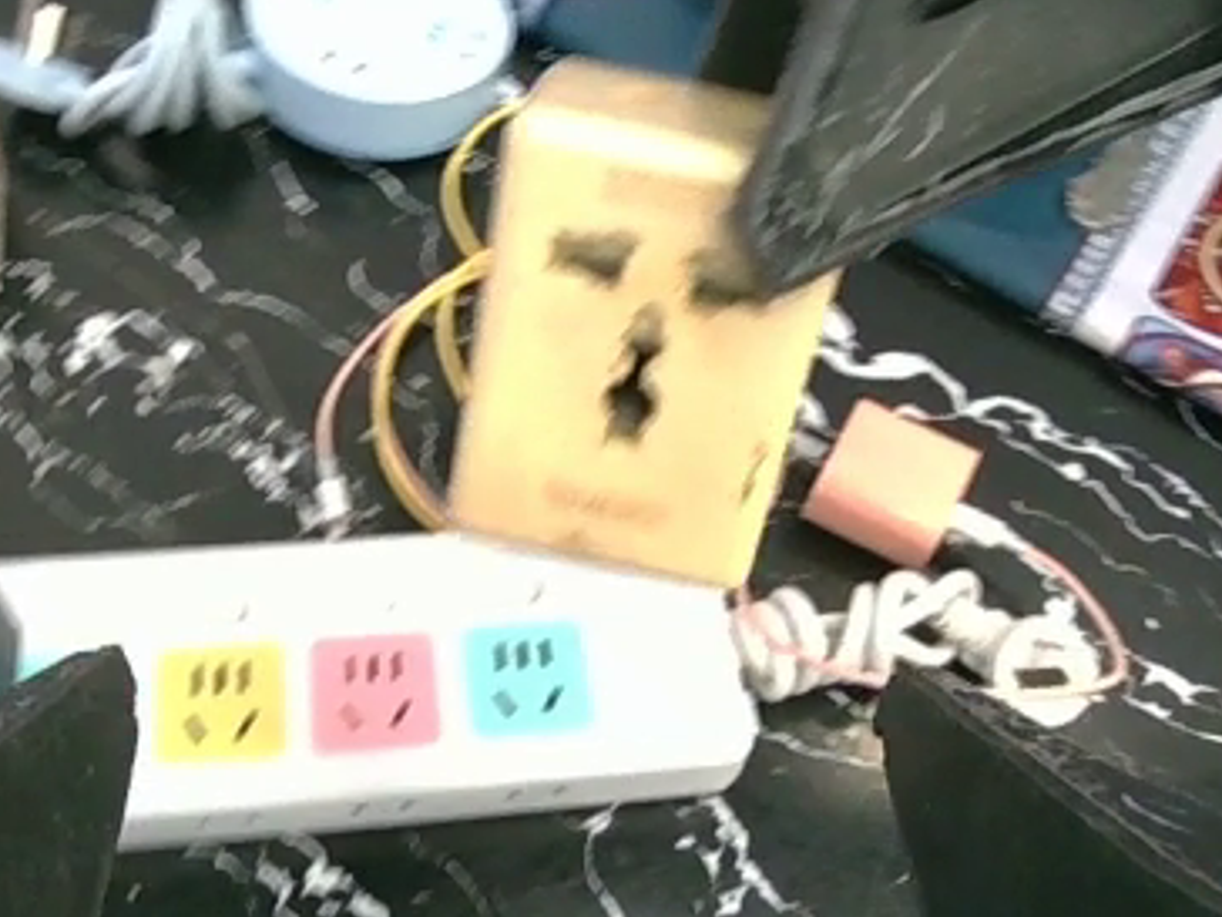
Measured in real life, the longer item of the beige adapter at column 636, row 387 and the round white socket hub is the round white socket hub.
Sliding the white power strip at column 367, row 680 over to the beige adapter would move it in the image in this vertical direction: up.
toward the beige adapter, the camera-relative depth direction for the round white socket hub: closer
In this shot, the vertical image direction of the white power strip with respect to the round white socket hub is down.
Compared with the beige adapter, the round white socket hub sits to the left in the photo.
